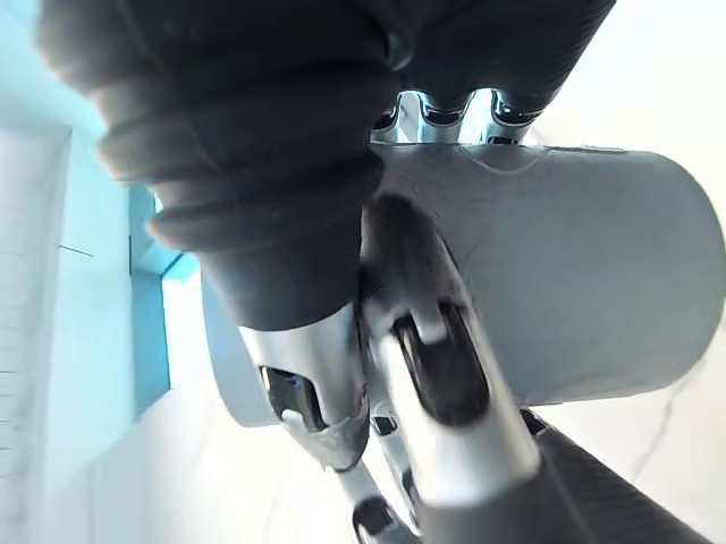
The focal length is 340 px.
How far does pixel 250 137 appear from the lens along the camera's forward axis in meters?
0.047

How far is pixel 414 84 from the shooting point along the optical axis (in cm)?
7.0

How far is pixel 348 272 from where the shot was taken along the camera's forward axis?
61 mm

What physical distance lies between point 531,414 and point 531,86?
6.9cm

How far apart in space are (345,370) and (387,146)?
60 millimetres

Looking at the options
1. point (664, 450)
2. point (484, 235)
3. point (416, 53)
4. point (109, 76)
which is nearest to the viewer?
point (109, 76)

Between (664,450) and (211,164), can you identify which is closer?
(211,164)

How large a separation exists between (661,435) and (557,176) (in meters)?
0.748

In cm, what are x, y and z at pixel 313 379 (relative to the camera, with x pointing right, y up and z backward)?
(-0.8, -1.8, -6.6)

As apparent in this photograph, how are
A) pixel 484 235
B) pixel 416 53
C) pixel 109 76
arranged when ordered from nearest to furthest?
pixel 109 76
pixel 416 53
pixel 484 235

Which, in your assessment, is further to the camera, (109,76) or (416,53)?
(416,53)

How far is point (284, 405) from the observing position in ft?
0.222

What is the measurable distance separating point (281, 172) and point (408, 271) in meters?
0.029

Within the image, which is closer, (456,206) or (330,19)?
(330,19)

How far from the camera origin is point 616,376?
0.093 meters

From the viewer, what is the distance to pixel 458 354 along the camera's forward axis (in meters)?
0.061

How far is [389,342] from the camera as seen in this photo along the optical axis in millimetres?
63

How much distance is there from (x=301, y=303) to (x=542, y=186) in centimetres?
7.3

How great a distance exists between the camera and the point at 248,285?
2.26 inches

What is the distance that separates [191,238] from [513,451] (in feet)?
0.210

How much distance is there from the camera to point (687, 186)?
0.319ft

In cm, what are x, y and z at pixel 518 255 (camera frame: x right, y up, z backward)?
(4.2, 0.8, -8.7)

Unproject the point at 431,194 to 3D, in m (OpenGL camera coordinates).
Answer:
(0.020, 0.023, -0.087)
